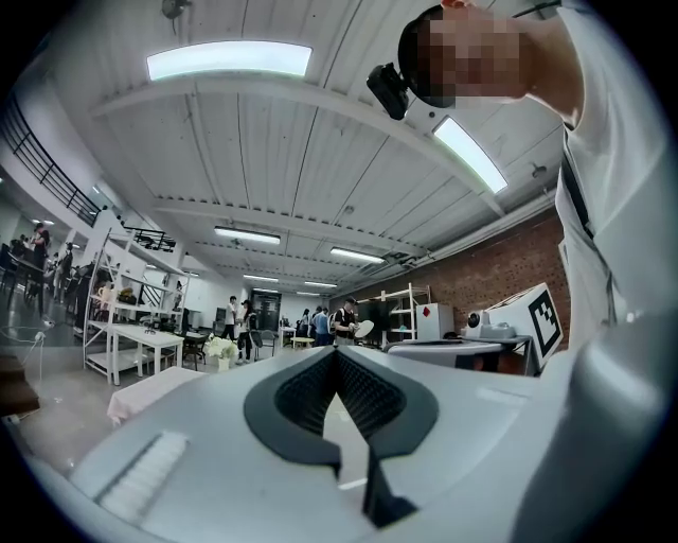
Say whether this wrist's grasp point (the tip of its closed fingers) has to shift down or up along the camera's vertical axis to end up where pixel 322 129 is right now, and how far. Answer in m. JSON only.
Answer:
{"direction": "up", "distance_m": 1.443}

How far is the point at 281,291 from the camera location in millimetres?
5439

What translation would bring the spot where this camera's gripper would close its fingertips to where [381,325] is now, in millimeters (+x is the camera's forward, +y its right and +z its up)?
(3541, 1095, -1292)

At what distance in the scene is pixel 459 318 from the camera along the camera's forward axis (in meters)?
2.66

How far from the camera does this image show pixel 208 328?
4.97 m

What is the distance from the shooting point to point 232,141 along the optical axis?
130.7 cm

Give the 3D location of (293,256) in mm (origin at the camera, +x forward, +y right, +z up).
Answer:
(4485, -1203, 375)

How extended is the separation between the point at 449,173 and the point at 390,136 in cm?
96.4

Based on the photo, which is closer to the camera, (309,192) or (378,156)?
(378,156)

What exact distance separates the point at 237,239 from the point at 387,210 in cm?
282.3

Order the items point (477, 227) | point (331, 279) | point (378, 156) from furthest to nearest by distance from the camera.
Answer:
point (331, 279) > point (477, 227) > point (378, 156)

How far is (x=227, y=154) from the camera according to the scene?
1450 millimetres

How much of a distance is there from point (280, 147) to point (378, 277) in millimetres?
4624

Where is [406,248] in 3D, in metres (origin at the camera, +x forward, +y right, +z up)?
(3.498, 1.620, 0.474)

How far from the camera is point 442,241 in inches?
129.16

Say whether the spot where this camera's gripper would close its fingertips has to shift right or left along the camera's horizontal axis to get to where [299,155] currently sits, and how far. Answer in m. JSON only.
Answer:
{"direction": "left", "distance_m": 0.428}

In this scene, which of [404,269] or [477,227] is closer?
[477,227]

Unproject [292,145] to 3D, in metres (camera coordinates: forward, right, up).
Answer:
(1.462, -0.470, 1.348)

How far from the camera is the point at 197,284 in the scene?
16.287 ft

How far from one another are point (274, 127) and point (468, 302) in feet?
13.18

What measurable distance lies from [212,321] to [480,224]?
8.48 m

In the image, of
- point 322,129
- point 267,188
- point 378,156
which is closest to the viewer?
point 322,129

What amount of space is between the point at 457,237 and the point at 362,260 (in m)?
2.50

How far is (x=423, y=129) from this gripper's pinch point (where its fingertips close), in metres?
1.97

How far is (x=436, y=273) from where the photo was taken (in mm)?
3381

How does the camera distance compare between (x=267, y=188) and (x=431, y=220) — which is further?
(x=431, y=220)

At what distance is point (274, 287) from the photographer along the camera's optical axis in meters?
5.42
